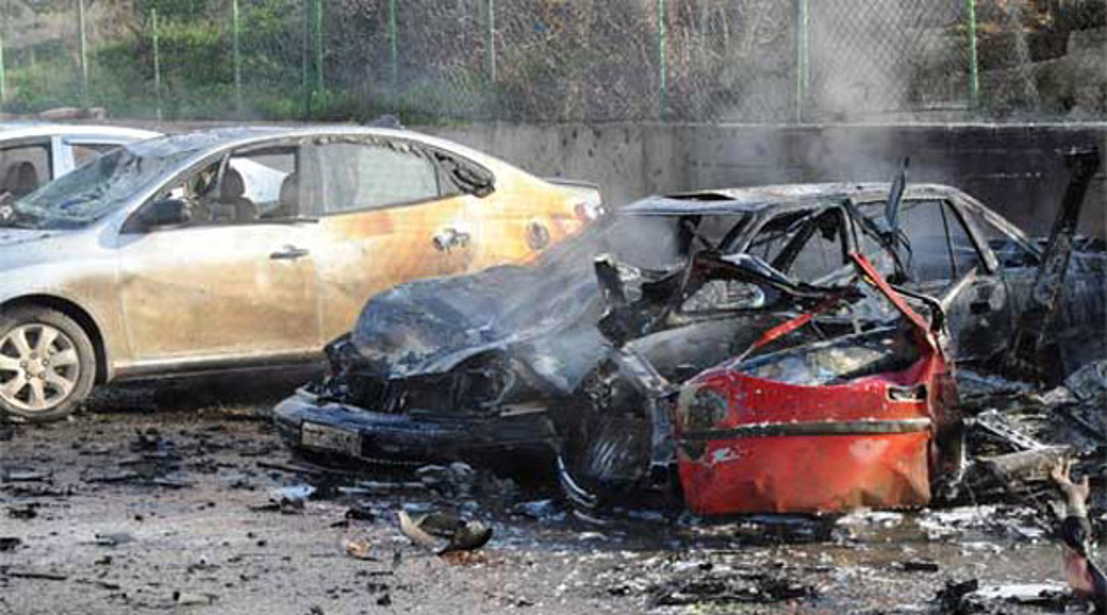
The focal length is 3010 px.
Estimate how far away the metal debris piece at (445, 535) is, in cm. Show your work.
Edge pixels: (396, 516), (491, 537)
Actual span ≈ 39.3 cm
Span in the image = sqrt((491 - 396)^2 + (537 - 516)^2) = 97 px
Distance from the camera = focal length * actual span / span in the image = 3010 * 39.3 / 97 = 1219.5 cm
